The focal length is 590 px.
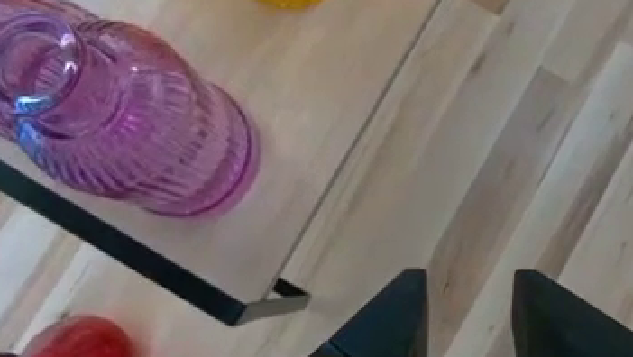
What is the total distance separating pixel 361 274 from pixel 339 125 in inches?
6.42

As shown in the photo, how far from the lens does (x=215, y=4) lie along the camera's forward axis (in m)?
0.309

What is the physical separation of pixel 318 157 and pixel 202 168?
0.066 meters

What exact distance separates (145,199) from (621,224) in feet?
1.070

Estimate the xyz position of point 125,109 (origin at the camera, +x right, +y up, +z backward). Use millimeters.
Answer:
(-58, 22, -197)

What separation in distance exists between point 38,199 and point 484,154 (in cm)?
28.2

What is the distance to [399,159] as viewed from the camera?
1.406ft

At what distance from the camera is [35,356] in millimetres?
360

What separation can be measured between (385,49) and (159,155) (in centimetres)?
13.0

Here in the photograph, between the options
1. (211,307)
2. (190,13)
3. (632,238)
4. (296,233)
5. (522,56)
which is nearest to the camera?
(211,307)

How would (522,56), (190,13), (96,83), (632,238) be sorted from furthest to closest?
(522,56) → (632,238) → (190,13) → (96,83)

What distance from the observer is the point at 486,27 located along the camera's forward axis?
434 mm

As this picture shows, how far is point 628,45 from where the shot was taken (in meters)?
0.413

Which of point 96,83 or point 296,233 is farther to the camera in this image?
point 296,233

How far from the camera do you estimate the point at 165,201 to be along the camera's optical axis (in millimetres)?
244

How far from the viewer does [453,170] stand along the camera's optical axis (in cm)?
42.1

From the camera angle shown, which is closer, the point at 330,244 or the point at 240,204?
the point at 240,204

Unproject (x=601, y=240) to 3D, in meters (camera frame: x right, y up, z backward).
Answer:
(0.205, -0.045, -0.394)

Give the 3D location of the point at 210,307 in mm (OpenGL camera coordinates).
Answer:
(-43, -54, -254)

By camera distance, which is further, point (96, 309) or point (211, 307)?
point (96, 309)

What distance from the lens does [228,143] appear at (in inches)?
10.01

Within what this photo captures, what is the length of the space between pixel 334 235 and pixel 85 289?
0.182 metres

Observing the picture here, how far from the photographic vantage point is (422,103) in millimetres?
433
